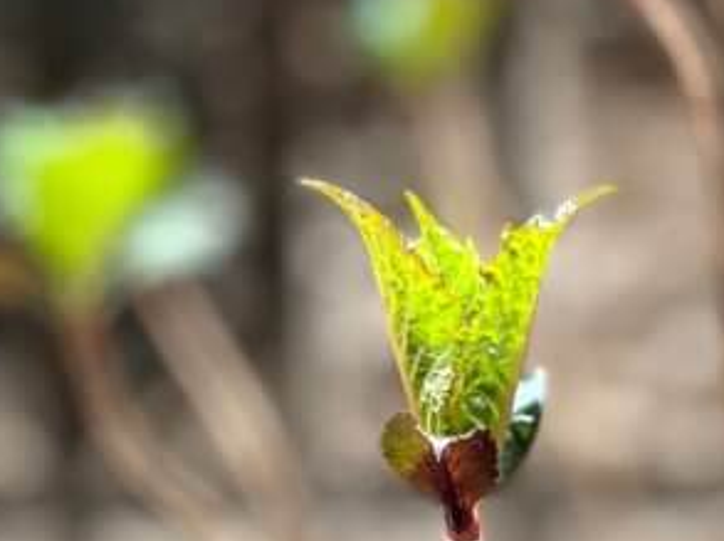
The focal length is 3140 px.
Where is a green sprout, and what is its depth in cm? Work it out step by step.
Location: (458, 347)
Edge pixels: (416, 196), (470, 539)
Apparent span = √((470 − 416)² + (539 − 196)²) = 347 px
True span ≈ 3.8 cm
Distance = focal length × true span / apparent span = 3140 × 3.8 / 347 = 34.4 cm
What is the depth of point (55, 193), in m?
0.54
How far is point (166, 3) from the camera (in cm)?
67.9
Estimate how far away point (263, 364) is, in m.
0.68
